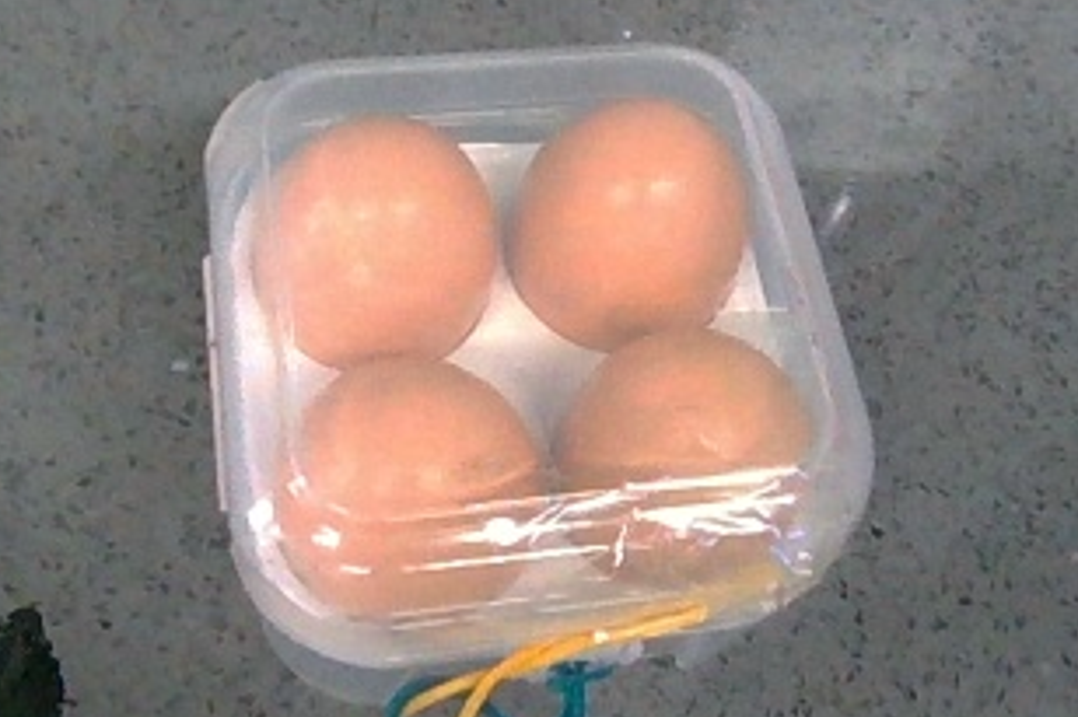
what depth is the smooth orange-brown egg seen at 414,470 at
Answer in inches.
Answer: 8.1 inches.
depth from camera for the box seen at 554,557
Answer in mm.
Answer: 205 millimetres.
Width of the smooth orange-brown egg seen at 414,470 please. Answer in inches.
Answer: 1.5 inches.
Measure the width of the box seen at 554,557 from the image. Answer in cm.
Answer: 9.8 centimetres.
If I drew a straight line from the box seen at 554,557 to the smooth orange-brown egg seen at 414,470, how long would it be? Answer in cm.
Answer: 2.4 centimetres.
